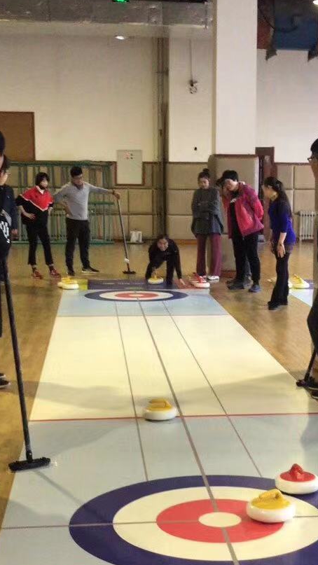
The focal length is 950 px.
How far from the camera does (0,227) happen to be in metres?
4.76

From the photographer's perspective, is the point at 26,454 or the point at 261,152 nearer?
the point at 26,454

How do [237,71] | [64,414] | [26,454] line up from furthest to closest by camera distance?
[237,71] → [64,414] → [26,454]

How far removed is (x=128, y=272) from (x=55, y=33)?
326 inches

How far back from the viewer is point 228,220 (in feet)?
41.3

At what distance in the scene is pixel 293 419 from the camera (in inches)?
247

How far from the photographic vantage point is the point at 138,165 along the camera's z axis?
893 inches

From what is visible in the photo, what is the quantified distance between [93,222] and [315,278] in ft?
50.6

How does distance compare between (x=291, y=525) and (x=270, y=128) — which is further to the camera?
(x=270, y=128)

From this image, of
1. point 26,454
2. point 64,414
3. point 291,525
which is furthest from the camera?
point 64,414

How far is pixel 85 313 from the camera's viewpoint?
11.1 meters

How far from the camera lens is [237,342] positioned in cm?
916

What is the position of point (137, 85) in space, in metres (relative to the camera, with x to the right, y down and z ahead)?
(-0.49, -4.56, 22.45)

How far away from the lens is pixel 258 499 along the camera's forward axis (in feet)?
14.6

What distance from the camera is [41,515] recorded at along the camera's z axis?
4.53 metres

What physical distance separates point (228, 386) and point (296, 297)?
5.26m

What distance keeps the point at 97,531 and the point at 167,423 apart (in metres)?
1.97

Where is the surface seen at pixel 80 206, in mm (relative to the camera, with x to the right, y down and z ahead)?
(-1170, -1121, 14364)

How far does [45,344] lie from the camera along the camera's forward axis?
359 inches

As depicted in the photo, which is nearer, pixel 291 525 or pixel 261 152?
pixel 291 525

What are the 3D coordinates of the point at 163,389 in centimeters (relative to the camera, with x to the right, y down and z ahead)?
(3, 82, 722)

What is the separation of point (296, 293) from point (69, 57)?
1141 centimetres

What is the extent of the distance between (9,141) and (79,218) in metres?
8.53
